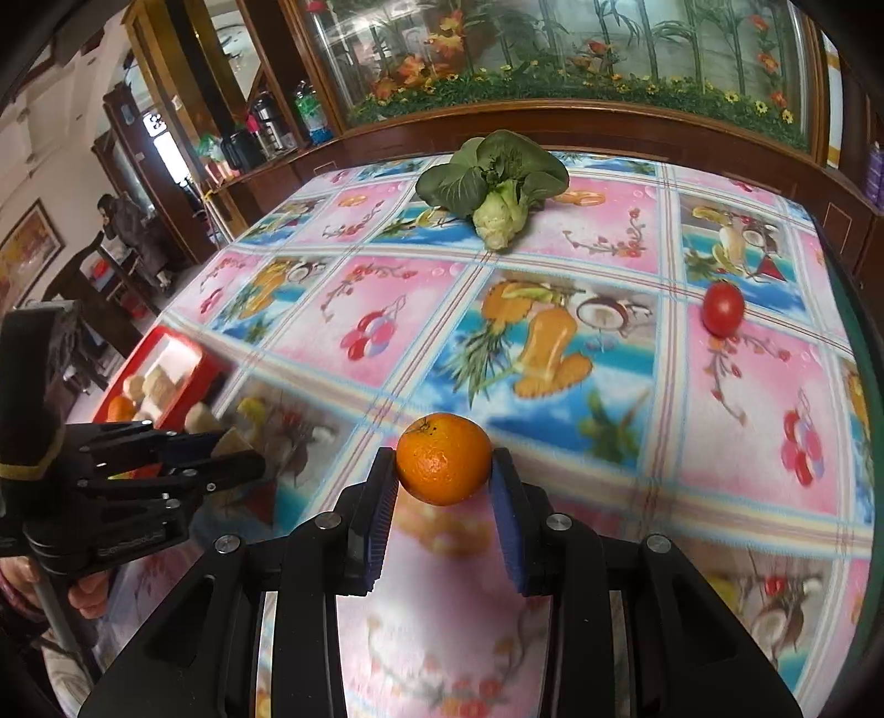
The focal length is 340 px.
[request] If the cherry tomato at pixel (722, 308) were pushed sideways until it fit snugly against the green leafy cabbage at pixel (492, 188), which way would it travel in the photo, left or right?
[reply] Left
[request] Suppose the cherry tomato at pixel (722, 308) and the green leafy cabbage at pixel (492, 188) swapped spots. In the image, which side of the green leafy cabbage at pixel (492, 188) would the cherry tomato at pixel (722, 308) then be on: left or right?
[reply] Left
